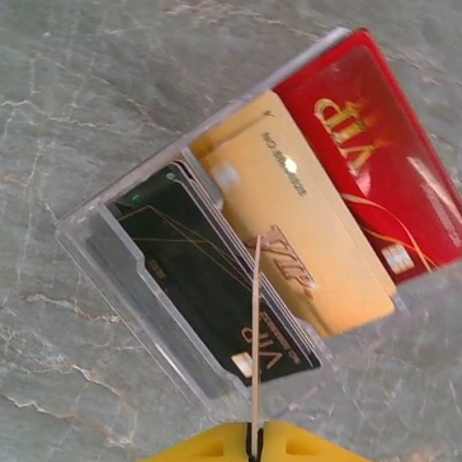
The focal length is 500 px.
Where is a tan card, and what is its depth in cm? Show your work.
Location: (323, 265)
Edge pixels: (228, 118), (356, 325)
Span in pixels = √((356 − 228)² + (325 − 118)²) = 243 px
Physical span ≈ 9.0 cm
Depth = focal length × physical span ÷ span in pixels = 500 × 9.0 ÷ 243 = 18.5 cm
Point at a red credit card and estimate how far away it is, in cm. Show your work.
Location: (348, 105)
Edge pixels: (319, 57), (449, 263)
Span in pixels = √((449 − 319)² + (263 − 57)²) = 244 px
Physical span ≈ 8.9 cm
Depth = focal length × physical span ÷ span in pixels = 500 × 8.9 ÷ 244 = 18.2 cm
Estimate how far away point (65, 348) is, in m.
0.204
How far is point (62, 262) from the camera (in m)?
0.201
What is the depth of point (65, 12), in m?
0.194
